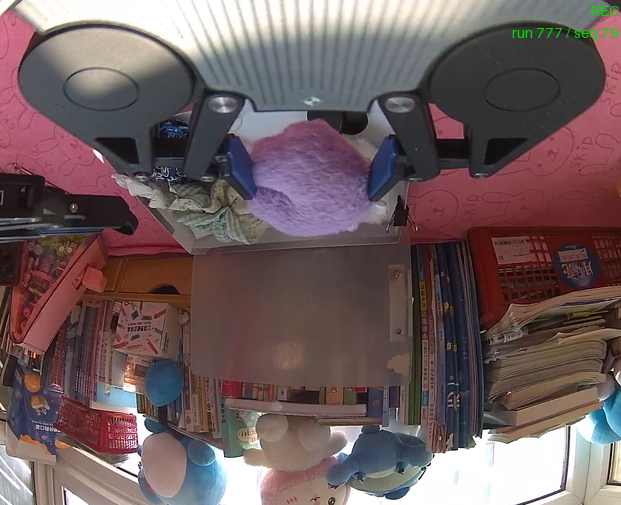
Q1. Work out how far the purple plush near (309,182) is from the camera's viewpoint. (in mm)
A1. 131 millimeters.

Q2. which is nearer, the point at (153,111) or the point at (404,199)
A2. The point at (153,111).

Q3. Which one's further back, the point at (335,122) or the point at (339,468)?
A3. The point at (339,468).

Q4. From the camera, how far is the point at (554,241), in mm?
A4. 344 millimeters.

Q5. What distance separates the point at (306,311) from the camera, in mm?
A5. 393 millimeters.

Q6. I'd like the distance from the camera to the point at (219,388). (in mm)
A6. 436 millimeters.

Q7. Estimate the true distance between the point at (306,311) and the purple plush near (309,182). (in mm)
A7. 283 millimeters.

